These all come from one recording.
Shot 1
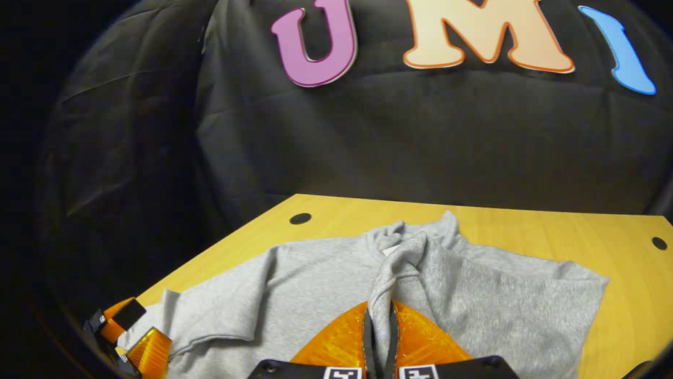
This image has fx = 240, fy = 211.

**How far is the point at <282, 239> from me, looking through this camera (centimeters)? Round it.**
50

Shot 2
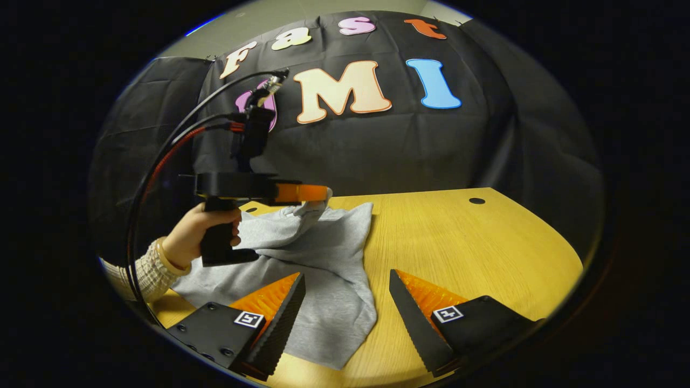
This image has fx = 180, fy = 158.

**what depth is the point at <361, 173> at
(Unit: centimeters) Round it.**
66

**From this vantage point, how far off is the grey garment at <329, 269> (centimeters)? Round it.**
25

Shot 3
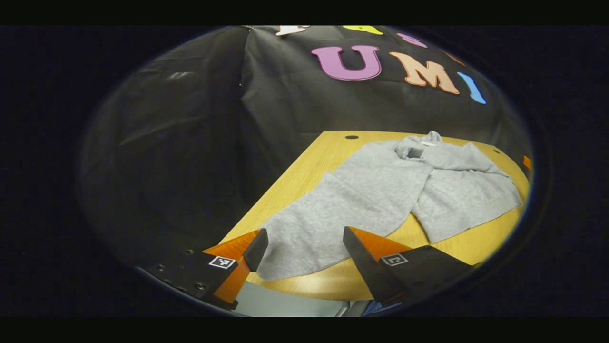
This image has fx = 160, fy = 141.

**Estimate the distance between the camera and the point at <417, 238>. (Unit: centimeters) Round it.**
14

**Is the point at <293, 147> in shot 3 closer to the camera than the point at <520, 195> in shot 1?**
No.

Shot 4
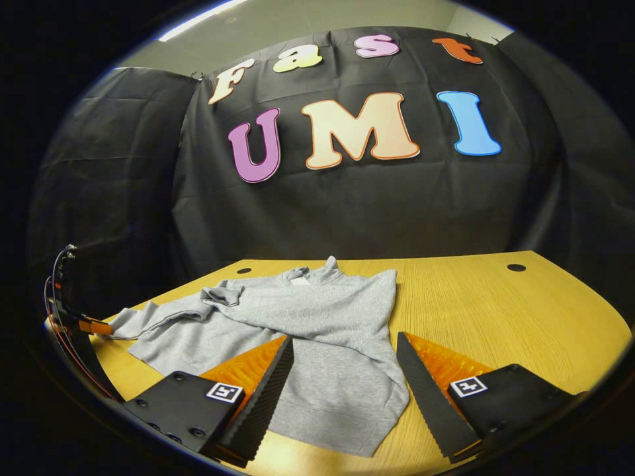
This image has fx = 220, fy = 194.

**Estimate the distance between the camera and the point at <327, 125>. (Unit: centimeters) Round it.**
63

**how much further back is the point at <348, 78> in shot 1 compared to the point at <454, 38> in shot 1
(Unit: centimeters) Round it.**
15

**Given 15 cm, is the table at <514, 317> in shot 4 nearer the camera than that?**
No.

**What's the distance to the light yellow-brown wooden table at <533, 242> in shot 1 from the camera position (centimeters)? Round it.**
29

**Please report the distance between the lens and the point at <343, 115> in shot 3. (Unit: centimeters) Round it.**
67

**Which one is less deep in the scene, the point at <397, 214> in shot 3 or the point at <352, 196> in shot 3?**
point at <397, 214> in shot 3

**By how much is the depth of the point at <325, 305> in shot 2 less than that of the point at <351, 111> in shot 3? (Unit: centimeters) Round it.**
46

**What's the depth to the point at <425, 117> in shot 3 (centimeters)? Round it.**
51

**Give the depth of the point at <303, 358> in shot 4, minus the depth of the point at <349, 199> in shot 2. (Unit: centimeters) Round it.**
-40

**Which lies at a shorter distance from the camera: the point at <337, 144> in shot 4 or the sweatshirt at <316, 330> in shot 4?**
sweatshirt at <316, 330> in shot 4

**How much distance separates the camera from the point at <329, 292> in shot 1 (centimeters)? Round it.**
30

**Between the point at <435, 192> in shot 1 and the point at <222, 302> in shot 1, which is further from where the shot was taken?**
point at <435, 192> in shot 1

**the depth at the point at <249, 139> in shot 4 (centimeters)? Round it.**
74

